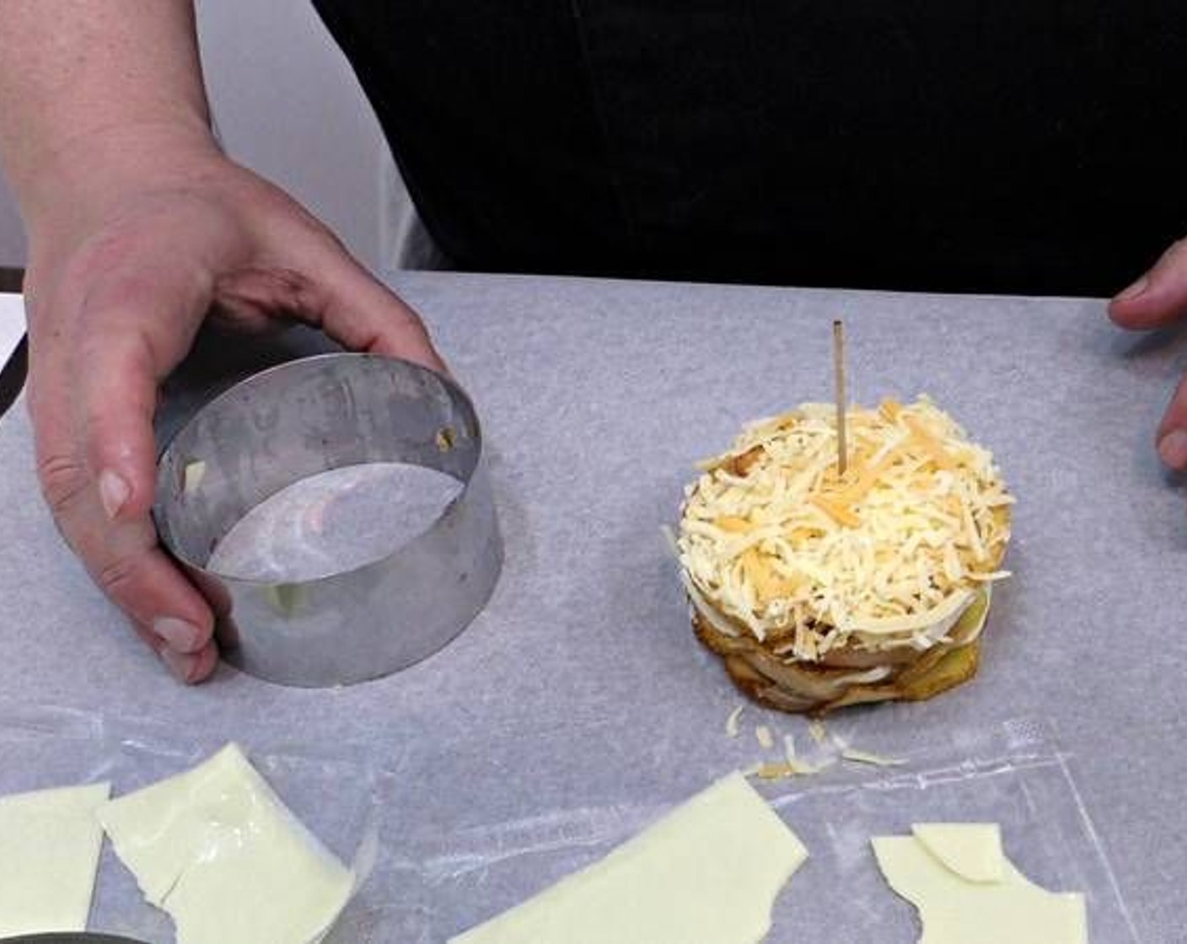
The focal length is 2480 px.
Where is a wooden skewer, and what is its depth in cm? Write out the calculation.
Location: (840, 394)
Opposite edges: (838, 321), (841, 478)
Span in the image = sqrt((841 - 838)^2 + (478 - 321)^2) = 157 px
Physical span: about 4.4 cm
Distance from the camera = focal length * physical span / span in the image = 2480 * 4.4 / 157 = 69.5 cm
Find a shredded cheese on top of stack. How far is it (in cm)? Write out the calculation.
Location: (845, 530)
Opposite edges: (681, 558), (1012, 501)
Span in the image = sqrt((1012 - 681)^2 + (558 - 501)^2) = 336 px
Physical span: about 9.3 cm
Distance from the camera = focal length * physical span / span in the image = 2480 * 9.3 / 336 = 68.6 cm
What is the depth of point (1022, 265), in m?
0.834
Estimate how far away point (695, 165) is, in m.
0.811
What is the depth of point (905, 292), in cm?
84.2
